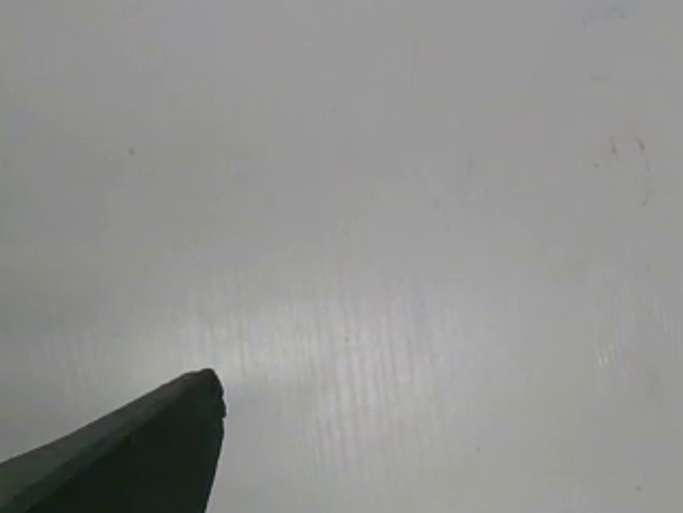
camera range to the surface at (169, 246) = 34 centimeters.
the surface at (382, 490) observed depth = 35 centimeters.
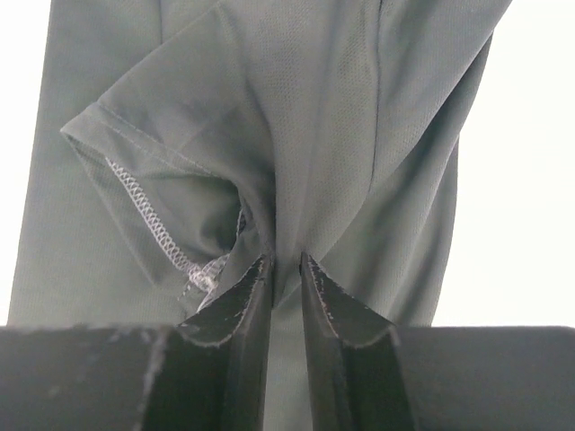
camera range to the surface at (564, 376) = 3 centimeters.
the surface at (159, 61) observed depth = 18 centimeters.
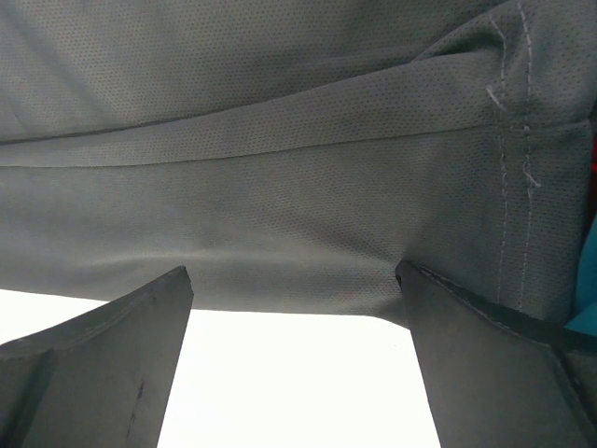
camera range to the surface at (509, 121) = 11 centimeters.
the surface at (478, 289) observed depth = 14 centimeters.
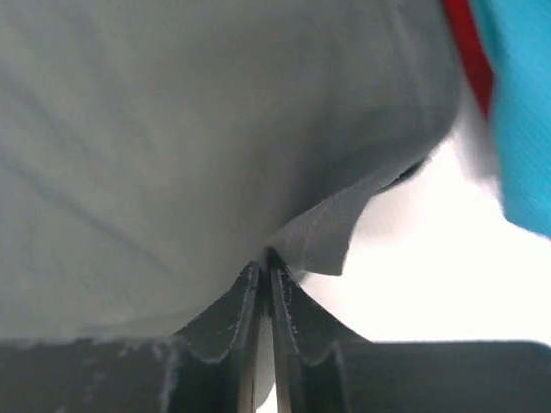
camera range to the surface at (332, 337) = 8 centimeters.
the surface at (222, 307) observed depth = 10 centimeters.
